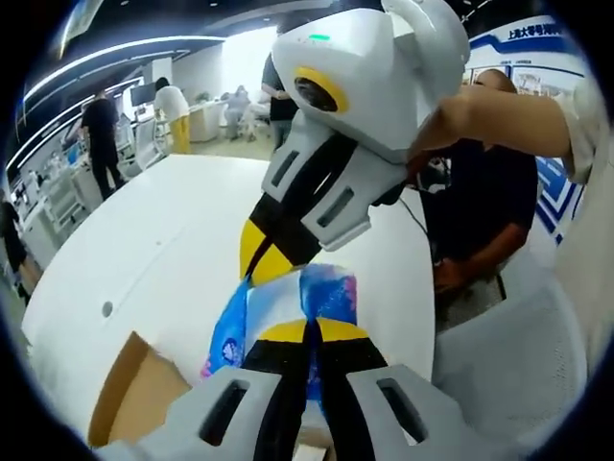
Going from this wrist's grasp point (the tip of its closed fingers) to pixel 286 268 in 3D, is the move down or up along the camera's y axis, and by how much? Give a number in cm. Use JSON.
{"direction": "up", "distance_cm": 2.6}

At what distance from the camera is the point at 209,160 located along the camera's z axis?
73.7 centimetres

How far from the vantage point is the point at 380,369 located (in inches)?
2.17

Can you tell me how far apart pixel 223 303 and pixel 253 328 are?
22.2 cm

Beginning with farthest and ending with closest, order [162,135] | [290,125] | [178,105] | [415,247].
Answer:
[162,135]
[178,105]
[290,125]
[415,247]

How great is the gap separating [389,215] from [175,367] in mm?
522

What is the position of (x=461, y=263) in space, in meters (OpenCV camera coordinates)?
(0.510, 0.120, 0.557)

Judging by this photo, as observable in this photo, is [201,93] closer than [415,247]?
No

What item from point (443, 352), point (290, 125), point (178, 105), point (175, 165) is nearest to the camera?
point (443, 352)

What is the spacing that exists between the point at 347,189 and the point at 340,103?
51mm

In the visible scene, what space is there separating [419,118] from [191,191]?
25.82 inches

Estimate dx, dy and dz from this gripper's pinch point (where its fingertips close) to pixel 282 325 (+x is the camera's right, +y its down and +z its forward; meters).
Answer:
(-0.014, 0.001, -0.025)

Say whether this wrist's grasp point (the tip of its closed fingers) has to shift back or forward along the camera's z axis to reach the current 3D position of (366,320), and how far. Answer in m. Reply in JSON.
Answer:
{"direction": "forward", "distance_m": 0.165}

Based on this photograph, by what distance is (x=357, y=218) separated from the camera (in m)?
0.11

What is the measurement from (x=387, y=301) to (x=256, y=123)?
3.84 m

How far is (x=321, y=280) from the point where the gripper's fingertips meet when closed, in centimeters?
2.0

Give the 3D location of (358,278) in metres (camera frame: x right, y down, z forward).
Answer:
(0.079, 0.088, 0.350)

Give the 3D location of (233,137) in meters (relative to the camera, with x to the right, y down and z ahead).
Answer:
(-1.554, -1.749, 3.400)

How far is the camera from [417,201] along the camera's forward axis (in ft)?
1.83

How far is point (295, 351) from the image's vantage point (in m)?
0.07

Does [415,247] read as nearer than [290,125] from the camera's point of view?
Yes

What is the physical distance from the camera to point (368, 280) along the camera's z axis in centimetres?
34.6

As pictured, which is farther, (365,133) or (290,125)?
(290,125)

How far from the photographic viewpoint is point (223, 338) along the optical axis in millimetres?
113

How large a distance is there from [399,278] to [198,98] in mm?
5008

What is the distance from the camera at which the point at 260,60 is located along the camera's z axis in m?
3.13

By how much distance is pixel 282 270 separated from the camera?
12.4 cm
